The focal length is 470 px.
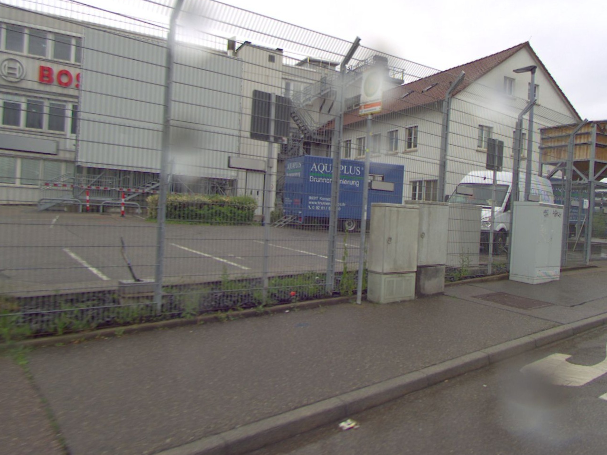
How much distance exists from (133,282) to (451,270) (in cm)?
566

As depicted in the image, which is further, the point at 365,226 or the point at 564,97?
the point at 564,97

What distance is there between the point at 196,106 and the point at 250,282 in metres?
2.44

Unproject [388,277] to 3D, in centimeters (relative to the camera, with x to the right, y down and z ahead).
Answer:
(123, 70, 683)

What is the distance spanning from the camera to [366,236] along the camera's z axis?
23.0 ft

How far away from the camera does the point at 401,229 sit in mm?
6929

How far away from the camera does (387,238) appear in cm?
673

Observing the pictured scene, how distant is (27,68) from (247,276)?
12.0 ft

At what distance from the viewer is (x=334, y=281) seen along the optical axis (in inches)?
285

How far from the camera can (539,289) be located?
28.5 ft

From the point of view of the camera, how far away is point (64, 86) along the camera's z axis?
4.44 m

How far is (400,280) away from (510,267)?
3982 millimetres

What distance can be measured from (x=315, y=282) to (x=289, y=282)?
1.24ft

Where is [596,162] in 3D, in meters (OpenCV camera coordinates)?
(11.46, -2.44, 18.42)

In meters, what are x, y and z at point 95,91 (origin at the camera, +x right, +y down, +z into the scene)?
(-2.04, -1.29, 4.57)

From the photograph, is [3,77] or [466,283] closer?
[3,77]

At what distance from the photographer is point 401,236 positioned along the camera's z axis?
6.93 m

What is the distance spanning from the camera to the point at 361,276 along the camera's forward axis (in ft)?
21.7

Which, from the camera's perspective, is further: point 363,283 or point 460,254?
point 460,254

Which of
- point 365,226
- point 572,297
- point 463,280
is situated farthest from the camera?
point 463,280

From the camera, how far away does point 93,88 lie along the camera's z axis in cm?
452

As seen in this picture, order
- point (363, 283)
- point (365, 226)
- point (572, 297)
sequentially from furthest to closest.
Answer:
point (572, 297) → point (363, 283) → point (365, 226)

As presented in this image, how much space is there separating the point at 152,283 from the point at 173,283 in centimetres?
48
